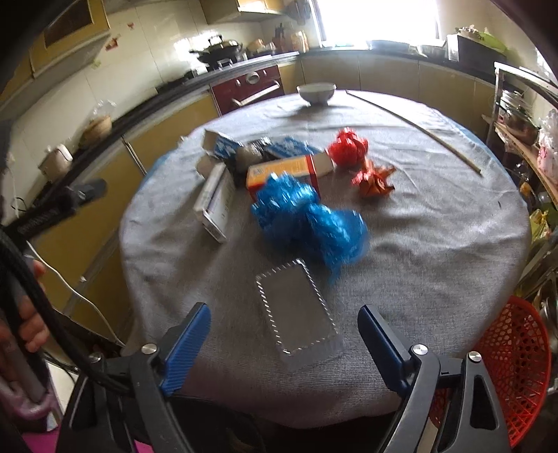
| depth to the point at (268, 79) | 93.4 centimetres |
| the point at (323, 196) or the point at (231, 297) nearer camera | The point at (231, 297) |
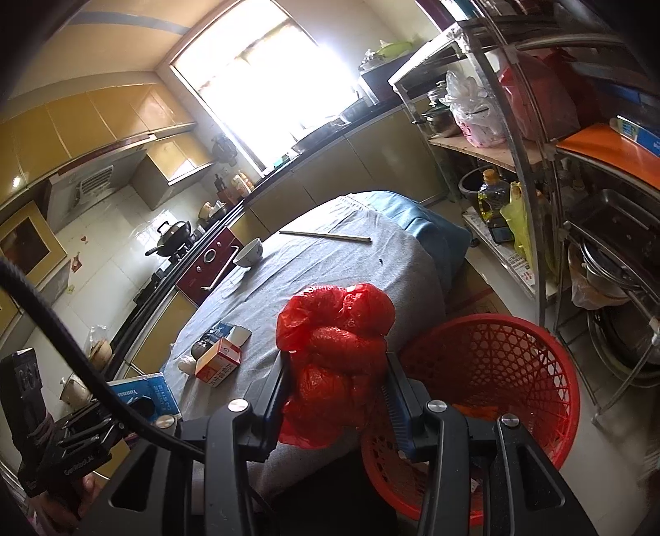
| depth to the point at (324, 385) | 9.8 centimetres |
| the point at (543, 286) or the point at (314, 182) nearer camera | The point at (543, 286) |
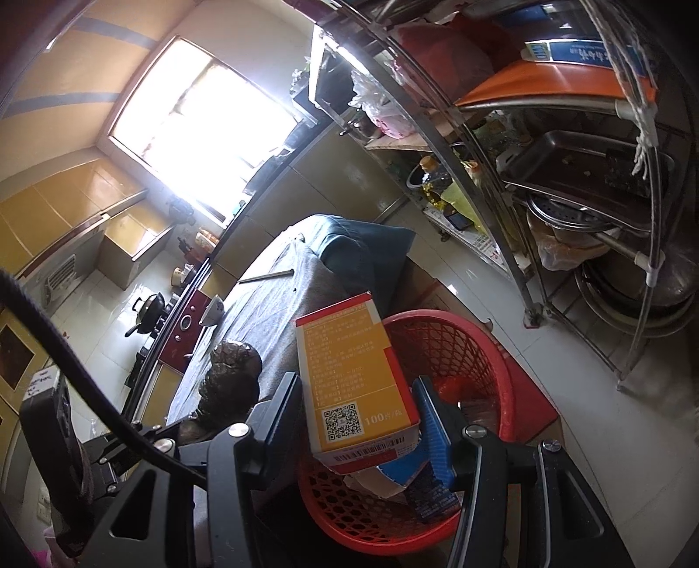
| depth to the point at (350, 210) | 165.2 centimetres |
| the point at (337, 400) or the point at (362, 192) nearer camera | The point at (337, 400) |
